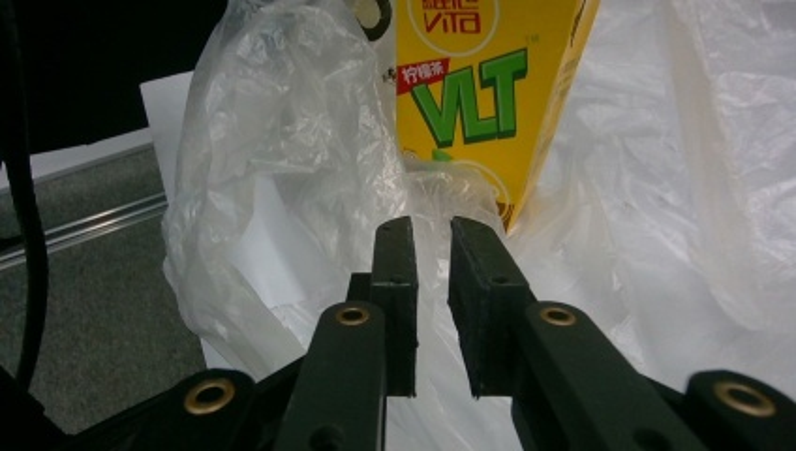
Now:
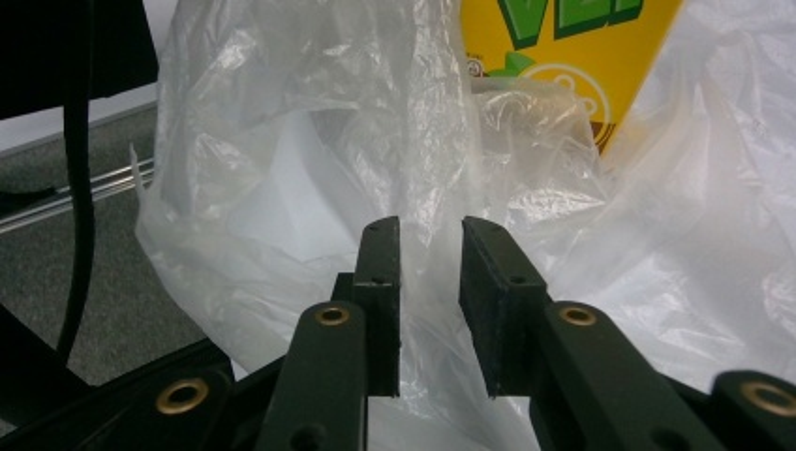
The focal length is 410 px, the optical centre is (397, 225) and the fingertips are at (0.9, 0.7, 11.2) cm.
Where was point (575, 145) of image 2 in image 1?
[485, 213]
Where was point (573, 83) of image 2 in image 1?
[481, 175]
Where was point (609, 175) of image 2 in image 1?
[513, 240]
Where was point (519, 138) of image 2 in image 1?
[444, 205]
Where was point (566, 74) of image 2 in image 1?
[475, 168]
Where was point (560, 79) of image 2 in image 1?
[471, 170]
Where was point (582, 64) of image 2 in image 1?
[485, 163]
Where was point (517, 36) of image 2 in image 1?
[438, 139]
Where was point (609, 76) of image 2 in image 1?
[504, 172]
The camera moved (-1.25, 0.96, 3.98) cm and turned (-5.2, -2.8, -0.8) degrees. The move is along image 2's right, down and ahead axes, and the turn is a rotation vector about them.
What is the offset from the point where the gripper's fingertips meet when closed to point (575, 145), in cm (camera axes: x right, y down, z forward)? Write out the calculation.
Match in image 1: (485, 213)
Lens distortion: small
With the camera's turn undone = (485, 213) rotated by (5.2, 2.8, 0.8) degrees = (507, 177)
Shift in x = 507 - 575 = -68 px
Pixels from centre = 507 - 397 = 110 px
Depth = (focal length * move right - pixels from centre * move ahead) / shift = (410 * (-1.25) - 110 * 3.98) / (-68) = (-512.5 - 437.8) / (-68) = -950.3 / (-68) = 14.0 cm
Right of the camera = (x - centre x) * depth / focal length = (575 - 397) * 14.0 / 410 = 6.1 cm
Down from the camera = (y - centre y) * depth / focal length = (145 - 225) * 14.0 / 410 = -2.7 cm
From the fingertips = (right, down, depth) - fingertips = (6.1, -2.7, 14.0) - (0.9, 0.7, 11.2) = (5.2, -3.4, 2.8) cm
If I closed now, would that point be between the fingertips? no
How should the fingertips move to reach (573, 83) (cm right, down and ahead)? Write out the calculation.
Match in image 1: (481, 175)
Lens distortion: small
With the camera's turn undone = (481, 175) rotated by (5.2, 2.8, 0.8) degrees = (505, 137)
Shift in x = 505 - 573 = -68 px
Pixels from centre = 505 - 397 = 108 px
Depth = (focal length * move right - pixels from centre * move ahead) / shift = (410 * (-1.25) - 108 * 3.98) / (-68) = (-512.5 - 429.84) / (-68) = -942.34 / (-68) = 13.9 cm
Right of the camera = (x - centre x) * depth / focal length = (573 - 397) * 13.9 / 410 = 6.0 cm
Down from the camera = (y - centre y) * depth / focal length = (83 - 225) * 13.9 / 410 = -4.8 cm
From the fingertips = (right, down, depth) - fingertips = (6.0, -4.8, 13.9) - (0.9, 0.7, 11.2) = (5.1, -5.5, 2.7) cm
If I closed now, would that point be between the fingertips? no
